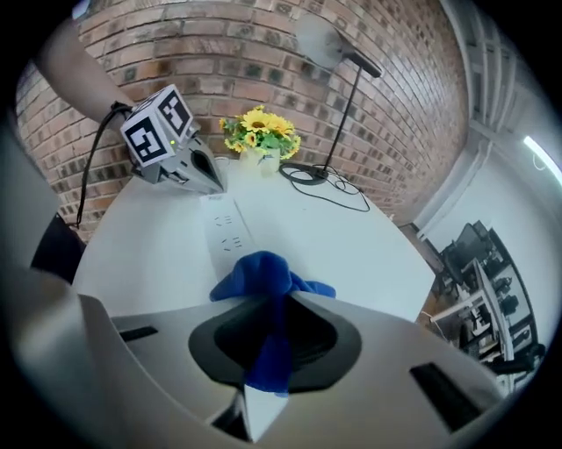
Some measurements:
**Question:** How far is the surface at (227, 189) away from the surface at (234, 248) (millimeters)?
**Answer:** The Euclidean distance from the surface at (227, 189) to the surface at (234, 248) measures 158 mm.

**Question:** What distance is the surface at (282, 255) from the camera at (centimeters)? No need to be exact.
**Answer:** The depth of the surface at (282, 255) is 20 cm.

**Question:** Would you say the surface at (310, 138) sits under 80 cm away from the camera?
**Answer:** yes

